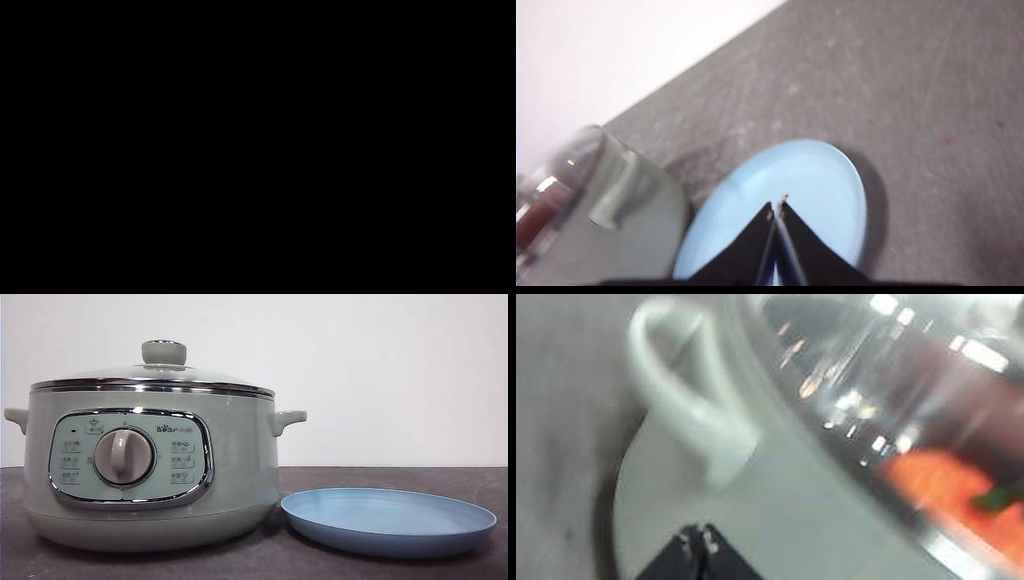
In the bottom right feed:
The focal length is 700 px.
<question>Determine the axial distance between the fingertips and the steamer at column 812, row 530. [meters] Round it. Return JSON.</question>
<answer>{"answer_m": 0.07}</answer>
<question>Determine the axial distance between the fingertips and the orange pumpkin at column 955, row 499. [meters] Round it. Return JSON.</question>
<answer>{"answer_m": 0.15}</answer>
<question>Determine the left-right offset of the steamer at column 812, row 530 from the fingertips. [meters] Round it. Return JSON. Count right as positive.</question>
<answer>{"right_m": 0.03}</answer>
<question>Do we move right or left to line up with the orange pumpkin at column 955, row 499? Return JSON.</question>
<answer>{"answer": "right"}</answer>
